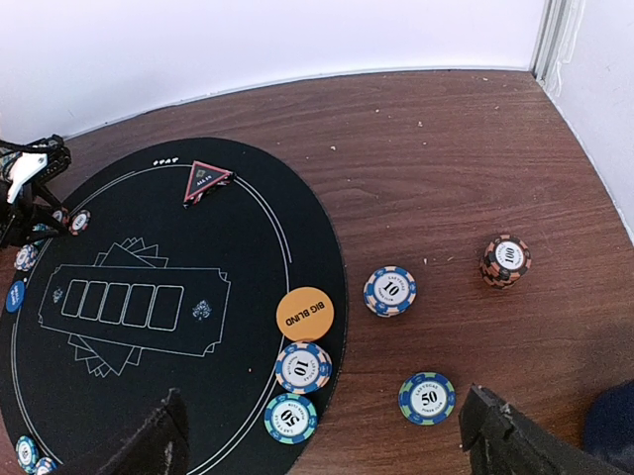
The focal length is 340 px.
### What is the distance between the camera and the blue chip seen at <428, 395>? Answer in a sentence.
I'd say 8.5 inches.

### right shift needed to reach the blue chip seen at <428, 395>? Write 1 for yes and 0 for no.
1

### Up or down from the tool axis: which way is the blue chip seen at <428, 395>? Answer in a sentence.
Shift down.

